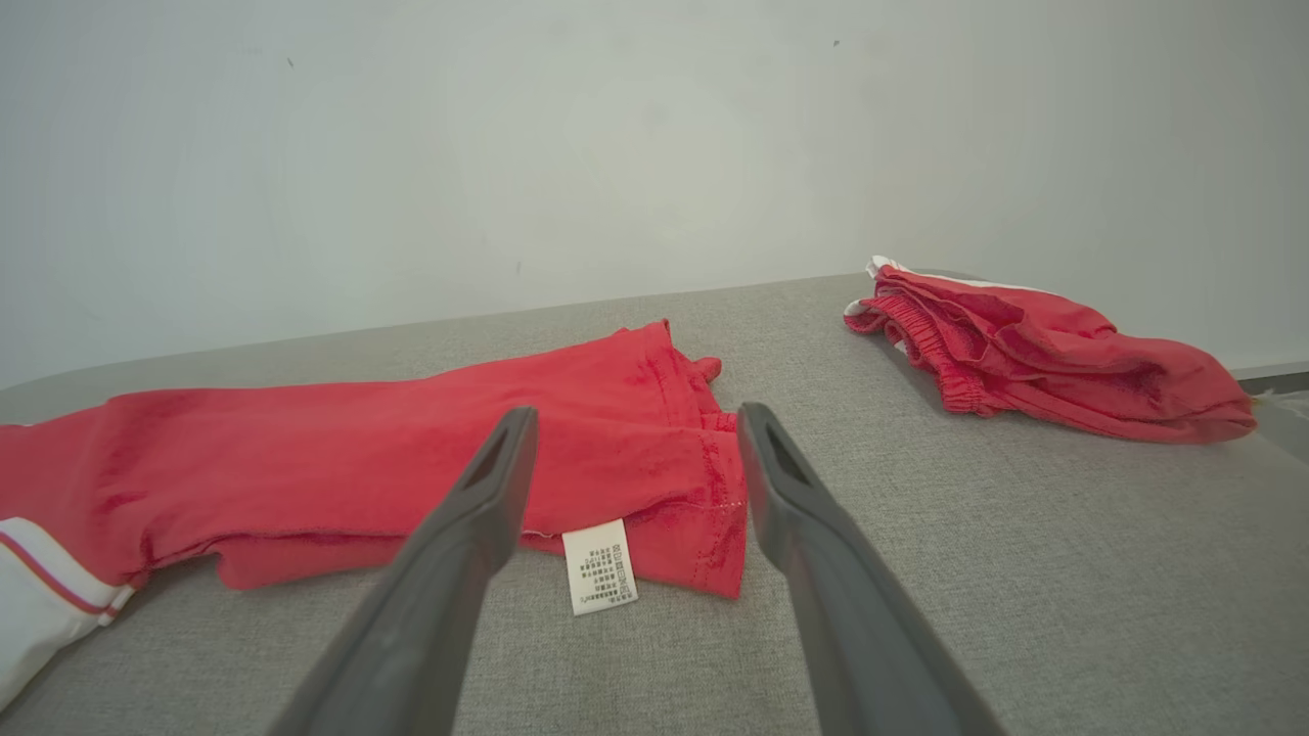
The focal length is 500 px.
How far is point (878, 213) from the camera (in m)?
0.617
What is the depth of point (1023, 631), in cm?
17.8
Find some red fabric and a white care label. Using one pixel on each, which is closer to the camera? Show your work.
Red fabric: at (1020, 349), depth ≈ 24.5 cm
White care label: at (601, 584), depth ≈ 20.1 cm
Compare the depths: 20.1 < 24.5
Closer: white care label
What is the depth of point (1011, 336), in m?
0.245
